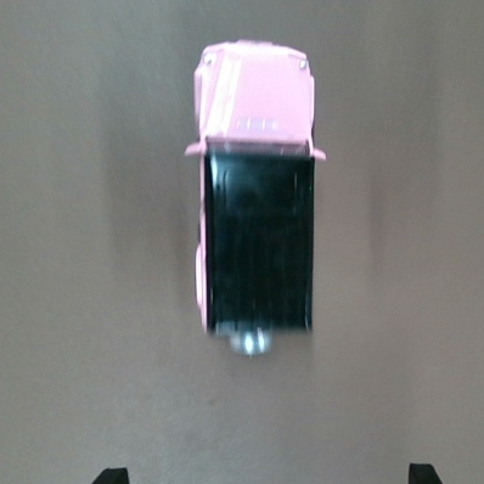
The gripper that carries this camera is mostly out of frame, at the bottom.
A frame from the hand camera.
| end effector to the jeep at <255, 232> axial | 0.02 m |
